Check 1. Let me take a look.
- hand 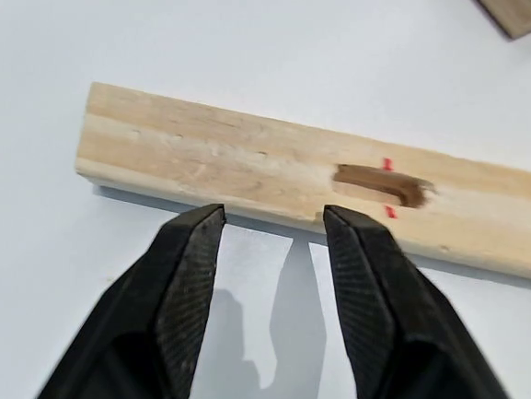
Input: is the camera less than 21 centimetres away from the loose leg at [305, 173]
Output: Yes
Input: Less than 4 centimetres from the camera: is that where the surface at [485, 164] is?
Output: No
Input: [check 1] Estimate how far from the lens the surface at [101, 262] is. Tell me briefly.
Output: Estimated at 11.1 centimetres.
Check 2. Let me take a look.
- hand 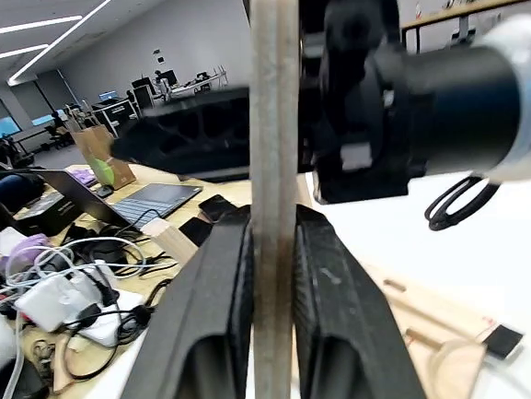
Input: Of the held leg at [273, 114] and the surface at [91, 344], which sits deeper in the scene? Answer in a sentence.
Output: The surface at [91, 344] is the more distant one.
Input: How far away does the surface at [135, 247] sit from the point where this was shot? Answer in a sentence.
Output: That's 72.4 centimetres.
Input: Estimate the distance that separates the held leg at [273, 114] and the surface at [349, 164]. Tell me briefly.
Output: Best guess: 5.1 centimetres.
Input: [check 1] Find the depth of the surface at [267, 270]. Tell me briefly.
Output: 11.1 centimetres, roughly.
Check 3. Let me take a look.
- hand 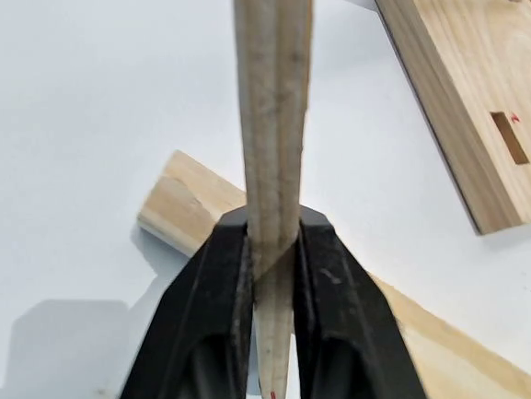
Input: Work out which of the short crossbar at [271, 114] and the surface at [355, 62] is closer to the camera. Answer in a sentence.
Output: The short crossbar at [271, 114] is closer.
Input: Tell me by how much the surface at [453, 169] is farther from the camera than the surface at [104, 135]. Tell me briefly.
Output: Approximately 3.6 centimetres.
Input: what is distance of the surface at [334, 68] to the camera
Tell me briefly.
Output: Roughly 18.9 centimetres.
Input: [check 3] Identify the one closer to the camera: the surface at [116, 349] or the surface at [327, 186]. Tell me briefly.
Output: Should be the surface at [116, 349].
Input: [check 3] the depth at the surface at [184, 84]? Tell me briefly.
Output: Looks like 16.3 centimetres.
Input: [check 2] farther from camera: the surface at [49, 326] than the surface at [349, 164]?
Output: Yes
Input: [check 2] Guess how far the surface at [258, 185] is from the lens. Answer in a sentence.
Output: That's 7.8 centimetres.
